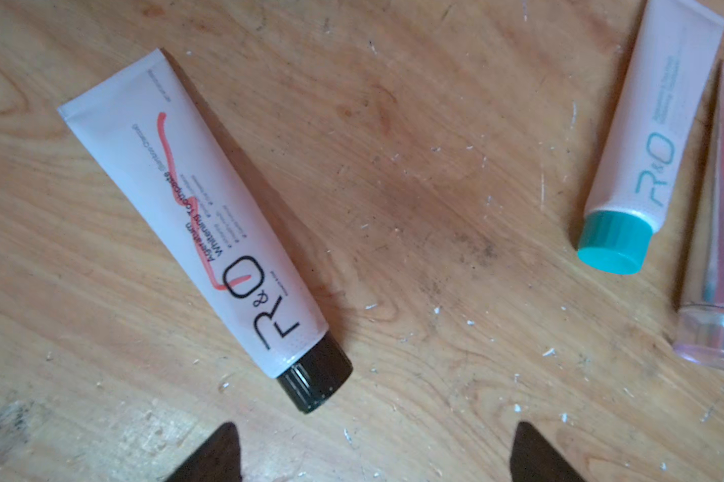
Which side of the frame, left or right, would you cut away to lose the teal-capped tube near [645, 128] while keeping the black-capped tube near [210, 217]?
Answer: right
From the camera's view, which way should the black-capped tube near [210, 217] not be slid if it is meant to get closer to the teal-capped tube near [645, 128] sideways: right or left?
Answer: left
